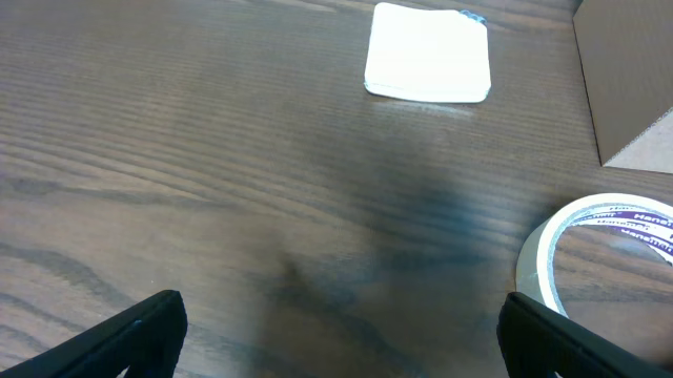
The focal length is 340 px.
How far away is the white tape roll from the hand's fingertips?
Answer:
16.3 centimeters
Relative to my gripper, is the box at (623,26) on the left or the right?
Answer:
right
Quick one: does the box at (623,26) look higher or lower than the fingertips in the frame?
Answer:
higher
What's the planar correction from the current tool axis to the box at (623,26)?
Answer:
right by 16.2 centimeters / up by 7.1 centimeters
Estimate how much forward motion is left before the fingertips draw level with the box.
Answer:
14.4 centimeters
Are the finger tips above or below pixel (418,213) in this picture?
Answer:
below
